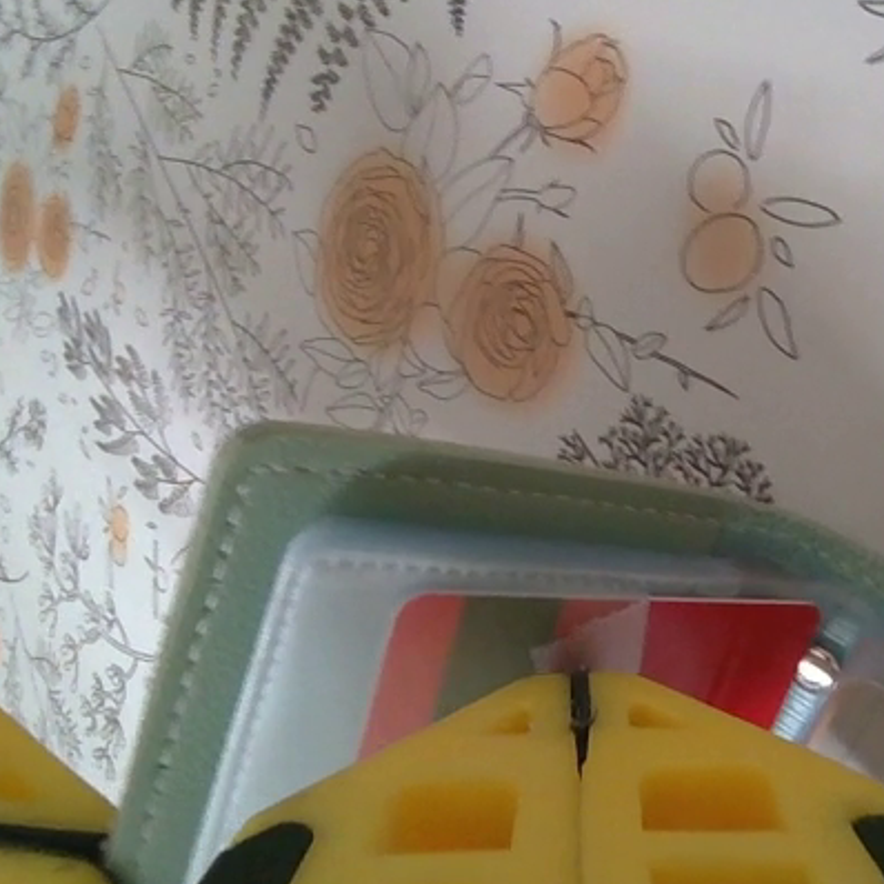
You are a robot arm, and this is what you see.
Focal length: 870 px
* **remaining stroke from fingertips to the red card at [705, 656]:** 1.1 centimetres
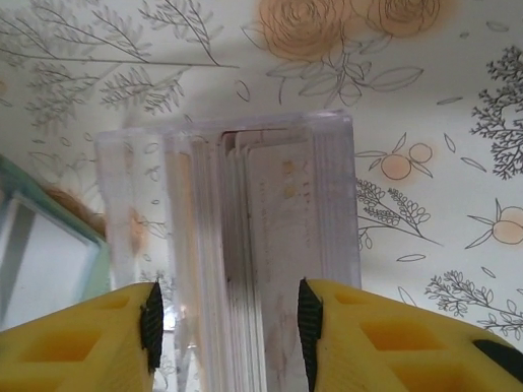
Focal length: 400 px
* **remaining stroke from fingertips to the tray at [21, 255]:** 10.4 centimetres
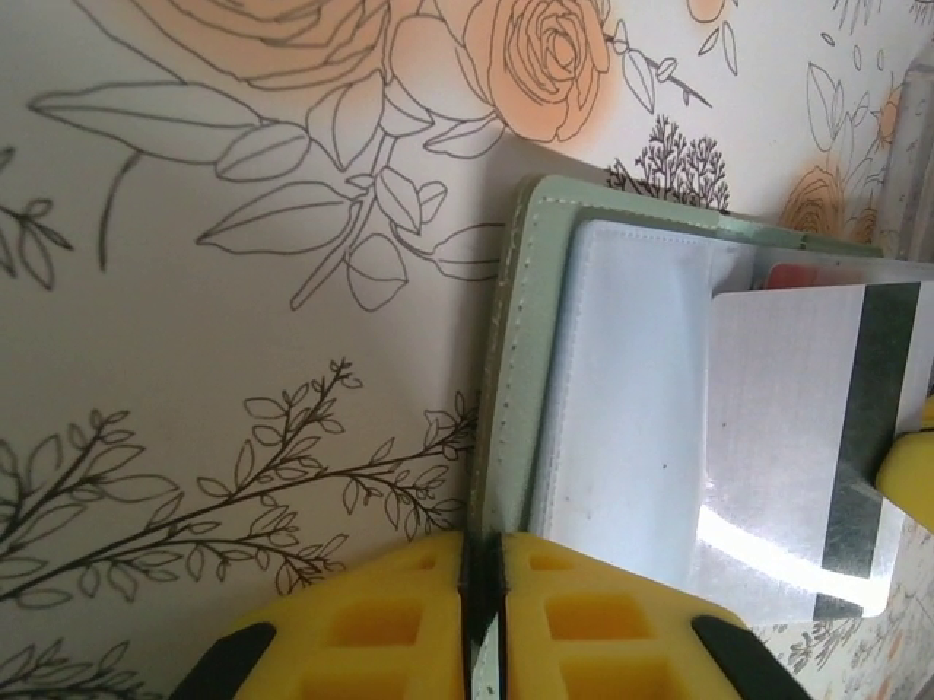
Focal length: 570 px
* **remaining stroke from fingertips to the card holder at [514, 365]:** 0.8 centimetres
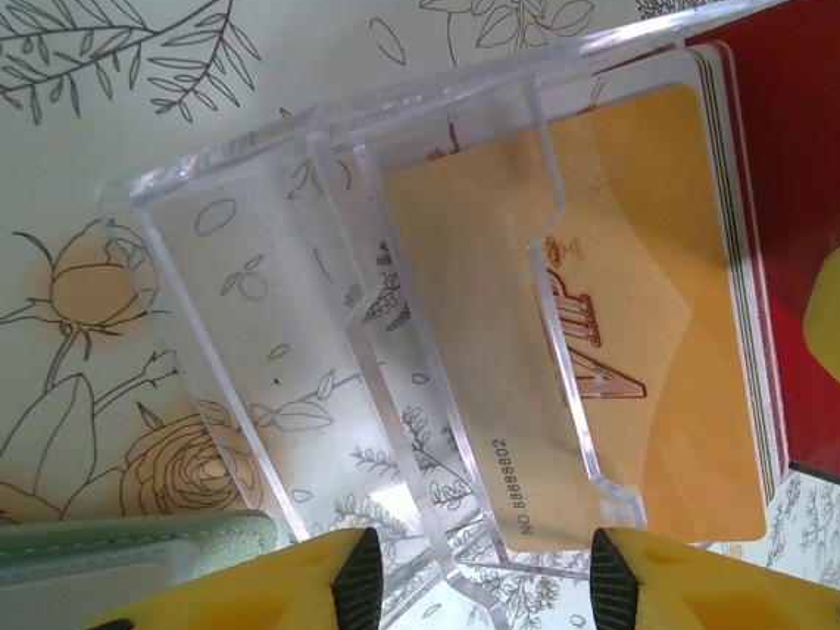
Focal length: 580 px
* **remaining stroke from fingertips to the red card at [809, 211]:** 2.3 centimetres
